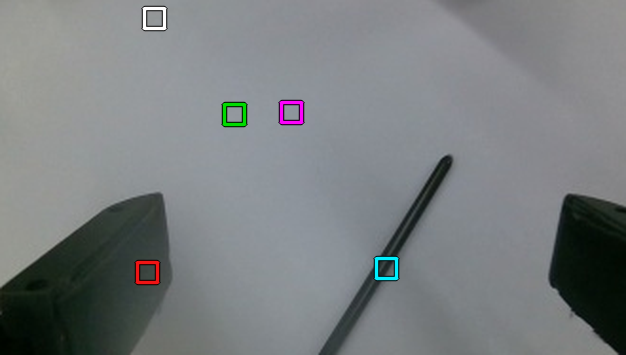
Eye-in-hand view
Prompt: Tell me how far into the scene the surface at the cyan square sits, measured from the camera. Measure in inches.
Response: 6.7in

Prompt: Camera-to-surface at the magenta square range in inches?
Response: 8.3in

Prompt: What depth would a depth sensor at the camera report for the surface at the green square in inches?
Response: 8.4in

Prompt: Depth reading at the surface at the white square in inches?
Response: 9.8in

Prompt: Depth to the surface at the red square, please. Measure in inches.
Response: 3.2in

